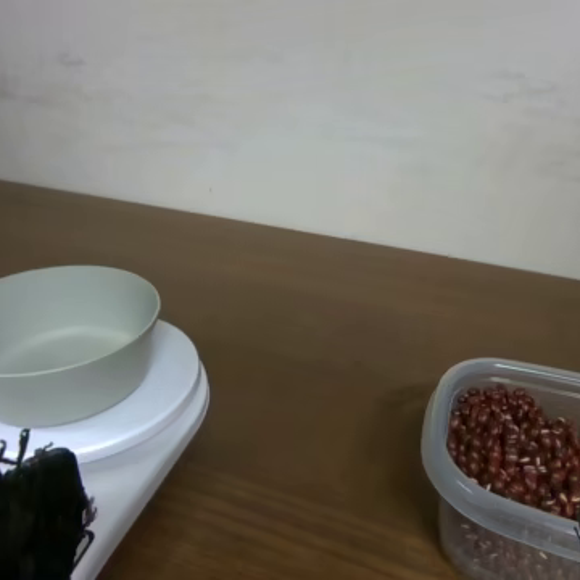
Q1. Should the camera pan left to bring the white scale at column 128, row 442 to the centre of the shot? Return JSON.
A1. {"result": "yes"}

Q2. Of the right or left border of the picture, which does the bowl at column 39, row 340 sit nearer to? Return JSON.
A2. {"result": "left"}

